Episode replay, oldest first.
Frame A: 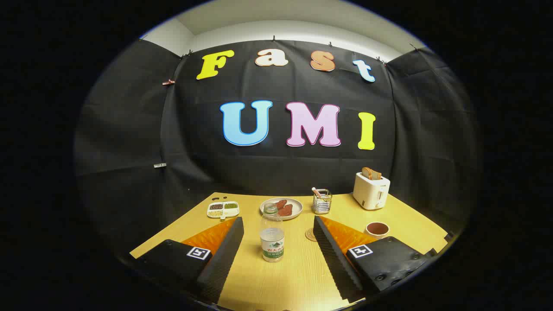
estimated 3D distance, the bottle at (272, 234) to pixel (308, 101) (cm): 85.2
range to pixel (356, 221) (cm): 48.0
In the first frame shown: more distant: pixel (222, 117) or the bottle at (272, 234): pixel (222, 117)
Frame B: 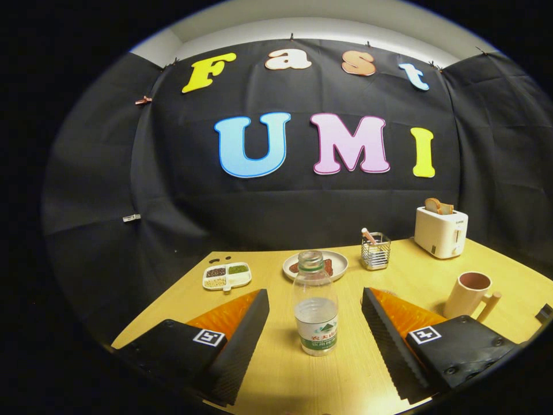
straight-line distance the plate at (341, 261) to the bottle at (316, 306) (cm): 41.6
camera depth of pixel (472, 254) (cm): 37.1
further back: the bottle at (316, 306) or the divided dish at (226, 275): divided dish
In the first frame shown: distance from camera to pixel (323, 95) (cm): 82.1
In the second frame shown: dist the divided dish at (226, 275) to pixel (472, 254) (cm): 85.1
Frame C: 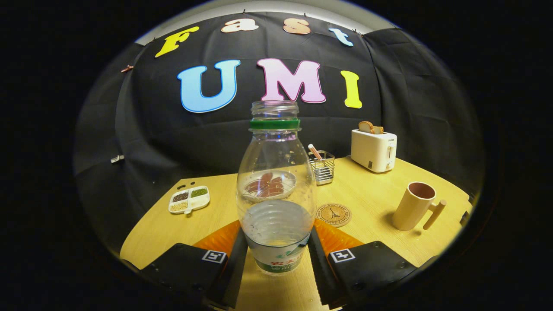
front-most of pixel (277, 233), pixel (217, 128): pixel (277, 233)
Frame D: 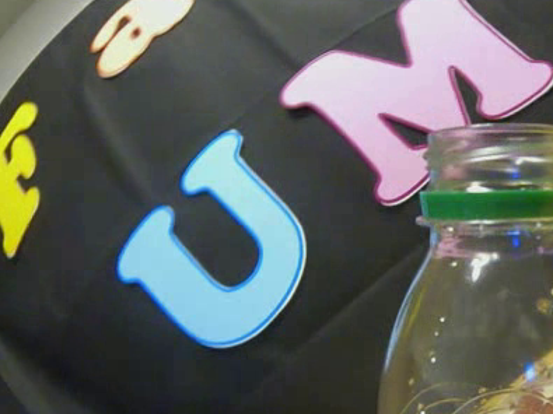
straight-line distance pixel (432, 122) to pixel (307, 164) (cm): 19.6
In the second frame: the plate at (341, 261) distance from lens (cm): 55.9
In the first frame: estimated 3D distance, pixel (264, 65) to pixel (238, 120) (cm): 51.5
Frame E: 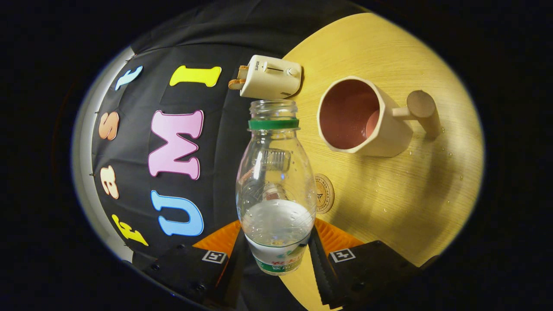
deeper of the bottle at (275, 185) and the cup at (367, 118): cup
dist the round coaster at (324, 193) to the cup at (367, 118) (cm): 17.7
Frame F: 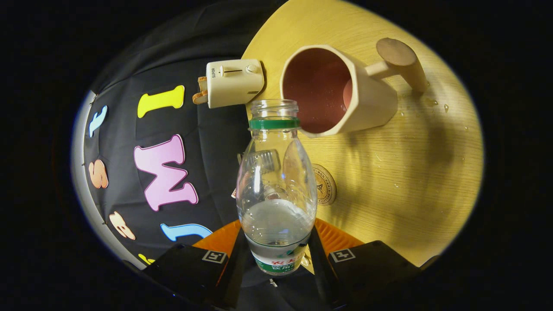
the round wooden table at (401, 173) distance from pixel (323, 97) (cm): 13.1
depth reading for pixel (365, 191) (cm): 16.7
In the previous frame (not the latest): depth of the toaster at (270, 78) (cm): 31.7
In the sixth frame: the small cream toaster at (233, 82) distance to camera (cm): 29.5
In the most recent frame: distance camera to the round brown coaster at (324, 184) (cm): 24.8
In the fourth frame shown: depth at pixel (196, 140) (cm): 78.8
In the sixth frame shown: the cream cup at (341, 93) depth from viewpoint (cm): 14.4
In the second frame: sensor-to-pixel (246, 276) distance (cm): 51.2
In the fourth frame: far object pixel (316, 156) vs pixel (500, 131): pixel (316, 156)
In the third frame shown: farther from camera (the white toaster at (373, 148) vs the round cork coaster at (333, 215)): white toaster
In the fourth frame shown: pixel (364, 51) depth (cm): 71.2
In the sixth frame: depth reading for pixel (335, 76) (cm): 11.9
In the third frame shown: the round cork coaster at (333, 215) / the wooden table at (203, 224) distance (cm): 31.1
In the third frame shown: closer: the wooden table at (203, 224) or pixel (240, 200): pixel (240, 200)
